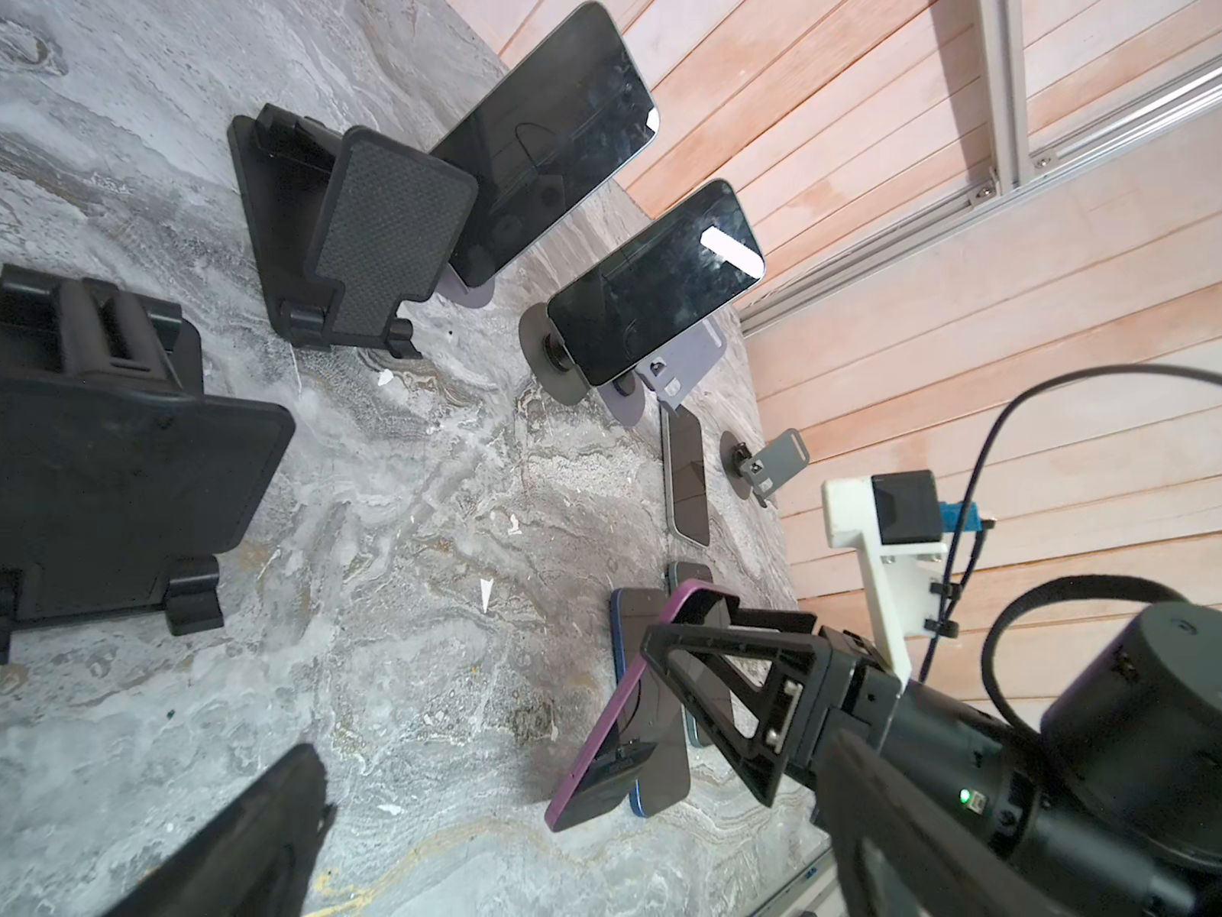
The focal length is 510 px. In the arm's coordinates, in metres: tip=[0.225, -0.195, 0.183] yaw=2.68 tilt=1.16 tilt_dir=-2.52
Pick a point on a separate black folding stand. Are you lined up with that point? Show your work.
Separate black folding stand: at (99, 472)
Going straight down, the gripper lands at: (235, 768)
Error right in the image: about -0.073 m
Error up in the image: about 0.064 m
Image right, in the arm's axes = (cos(yaw), sin(yaw)) = (cos(2.68), sin(2.68)) = (-0.895, 0.445)
Image up, in the arm's axes = (-sin(yaw), cos(yaw)) = (-0.445, -0.895)
Move = error right * image right + error up * image up = -0.073 * (-0.895, 0.445) + 0.064 * (-0.445, -0.895) = (0.037, -0.090) m
Goal = tip + move = (0.225, -0.195) + (0.037, -0.090) = (0.262, -0.285) m
Distance to move = sqrt(0.037^2 + (-0.090)^2) = 0.097 m
Lined up (within 0.02 m)? 0.097 >= 0.02, so no
